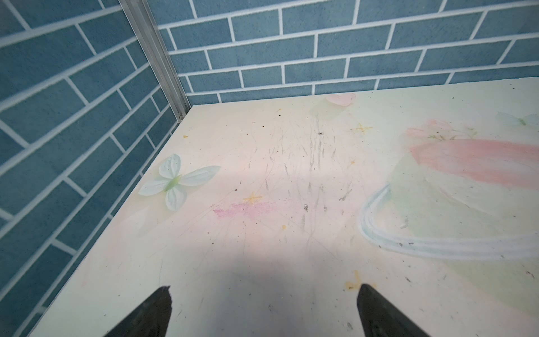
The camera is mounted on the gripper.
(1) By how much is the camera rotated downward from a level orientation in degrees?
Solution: 44
